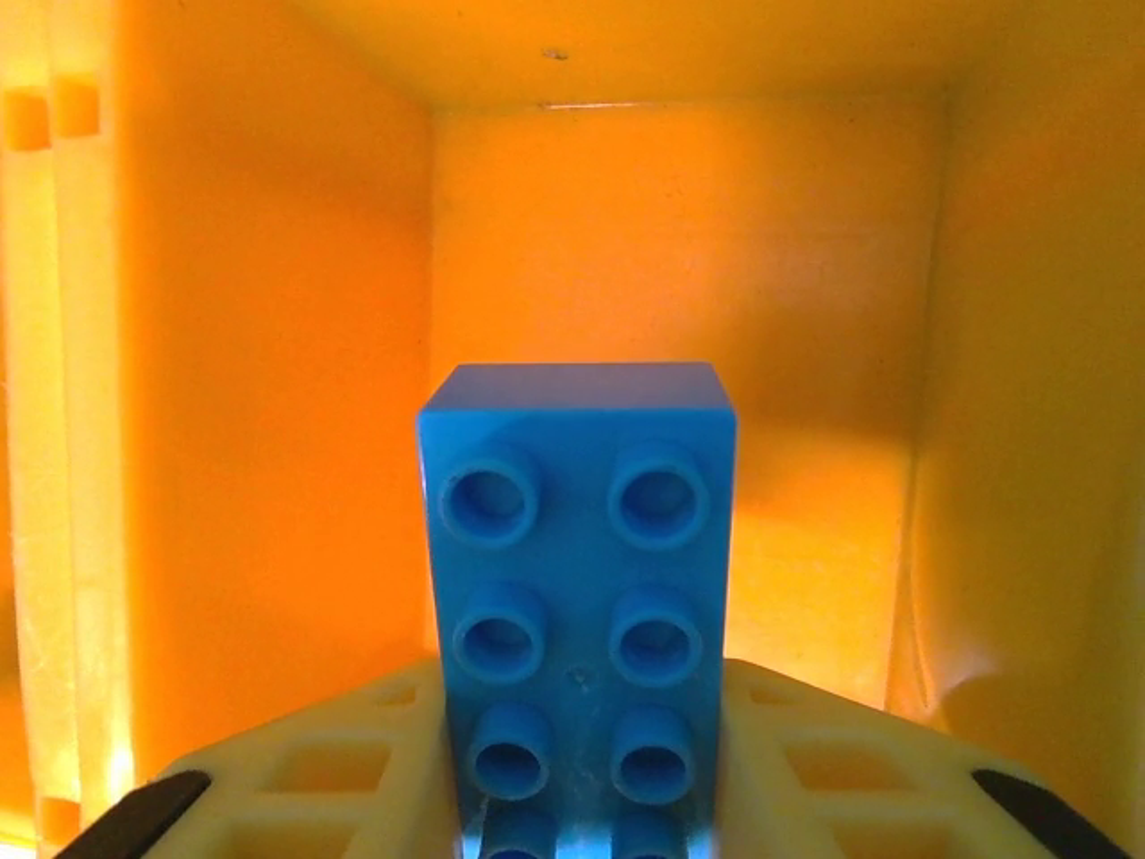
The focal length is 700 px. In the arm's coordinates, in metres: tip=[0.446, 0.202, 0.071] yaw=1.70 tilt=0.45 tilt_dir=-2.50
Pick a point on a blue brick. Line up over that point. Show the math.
Blue brick: at (582, 573)
Where the gripper would land: (585, 696)
Error right in the picture ~ 0.005 m
Error up in the picture ~ 0.023 m
Picture right, in the arm's axes = (cos(yaw), sin(yaw)) = (cos(1.70), sin(1.70)) = (-0.129, 0.992)
Picture up, in the arm's axes = (-sin(yaw), cos(yaw)) = (-0.992, -0.129)
Move = error right * picture right + error up * picture up = 0.005 * (-0.129, 0.992) + 0.023 * (-0.992, -0.129) = (-0.023, 0.002) m
New position = tip + move = (0.446, 0.202) + (-0.023, 0.002) = (0.423, 0.204) m
Distance to move = sqrt((-0.023)**2 + 0.002**2) = 0.023 m
Lined up to begin with (within 0.02 m)? 0.023 >= 0.02, so no
